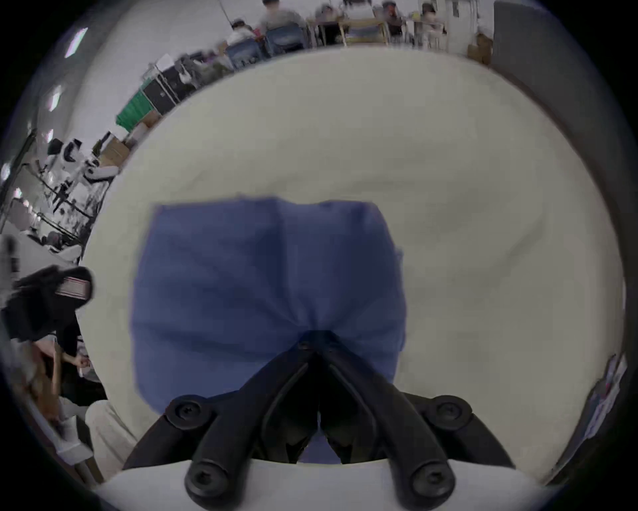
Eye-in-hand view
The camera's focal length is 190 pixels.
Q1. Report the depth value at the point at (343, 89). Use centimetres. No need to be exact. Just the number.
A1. 20

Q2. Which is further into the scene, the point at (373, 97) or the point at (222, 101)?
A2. point at (222, 101)

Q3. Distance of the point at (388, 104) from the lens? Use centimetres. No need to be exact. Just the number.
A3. 19

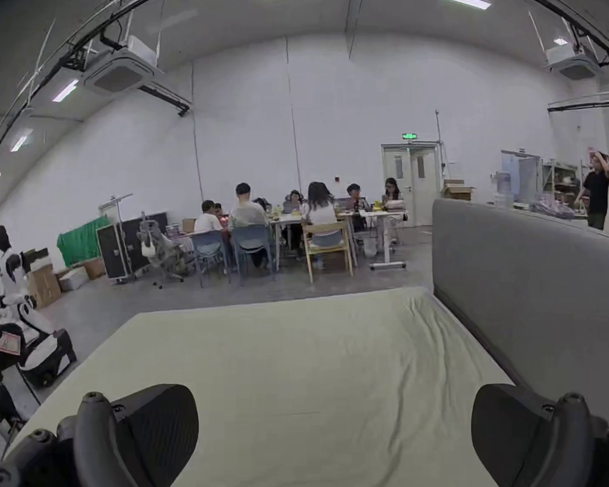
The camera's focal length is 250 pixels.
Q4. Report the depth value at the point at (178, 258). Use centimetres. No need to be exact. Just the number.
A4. 416

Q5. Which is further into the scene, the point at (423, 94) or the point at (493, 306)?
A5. point at (423, 94)

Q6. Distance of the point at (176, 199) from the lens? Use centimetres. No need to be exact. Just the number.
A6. 619

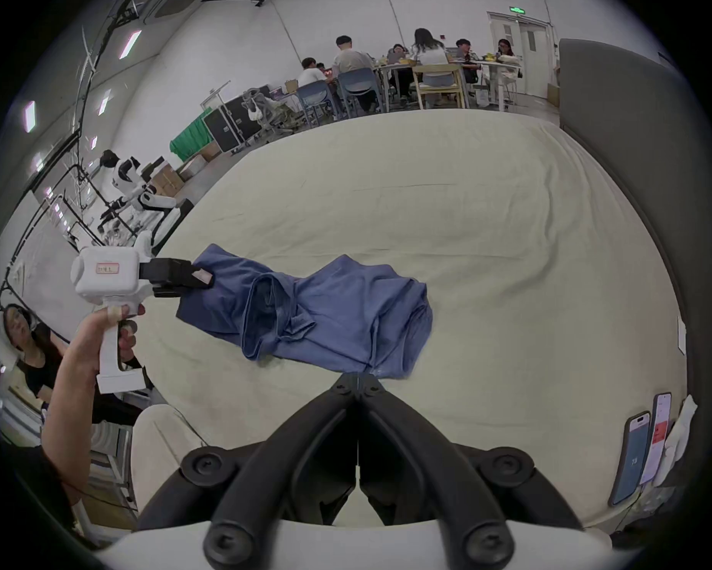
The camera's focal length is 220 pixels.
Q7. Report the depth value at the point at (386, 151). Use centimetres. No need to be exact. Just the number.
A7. 64

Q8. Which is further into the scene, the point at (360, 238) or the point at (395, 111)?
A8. point at (395, 111)

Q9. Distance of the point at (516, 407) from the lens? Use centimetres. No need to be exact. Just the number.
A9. 20

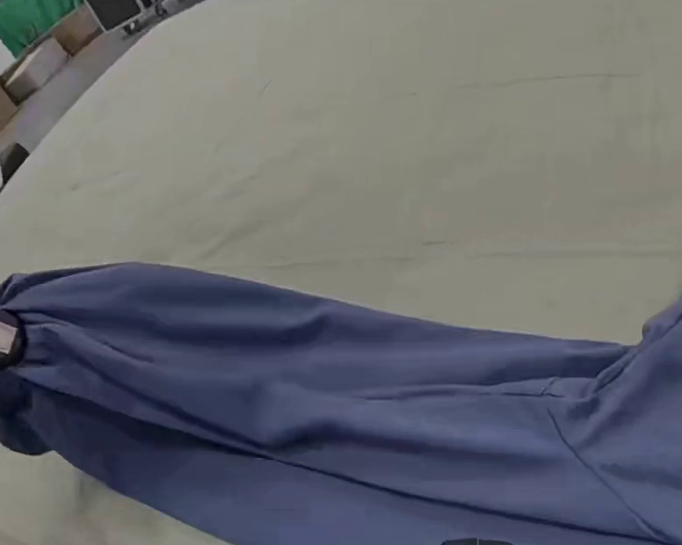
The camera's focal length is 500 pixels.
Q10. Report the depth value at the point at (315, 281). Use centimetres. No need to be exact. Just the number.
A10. 38

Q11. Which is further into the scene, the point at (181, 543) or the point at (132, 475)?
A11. point at (132, 475)

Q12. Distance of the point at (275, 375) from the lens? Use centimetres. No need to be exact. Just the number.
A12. 31

